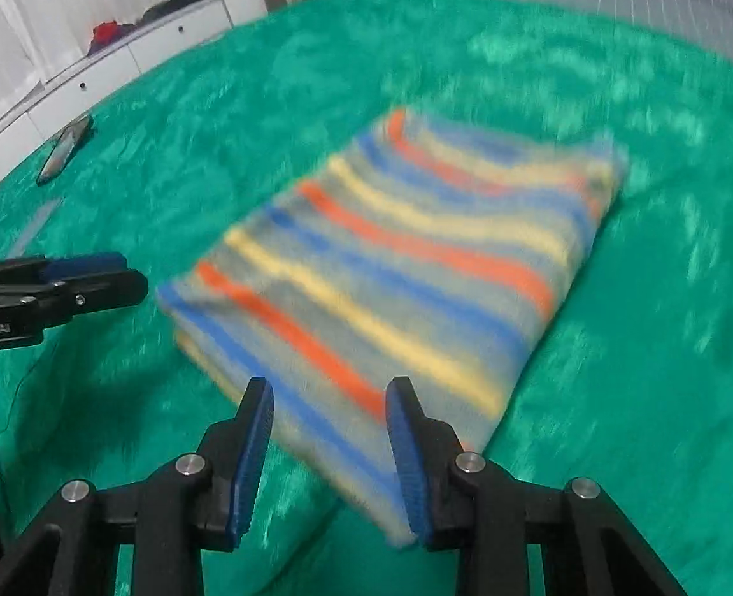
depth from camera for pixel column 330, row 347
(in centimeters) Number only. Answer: 18.8
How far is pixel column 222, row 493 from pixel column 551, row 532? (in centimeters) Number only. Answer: 7.0
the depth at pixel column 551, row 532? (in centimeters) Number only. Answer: 6.6
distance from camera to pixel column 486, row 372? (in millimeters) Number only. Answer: 162
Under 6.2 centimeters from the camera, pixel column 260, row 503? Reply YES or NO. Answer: NO
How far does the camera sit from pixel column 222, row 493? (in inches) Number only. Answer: 2.7
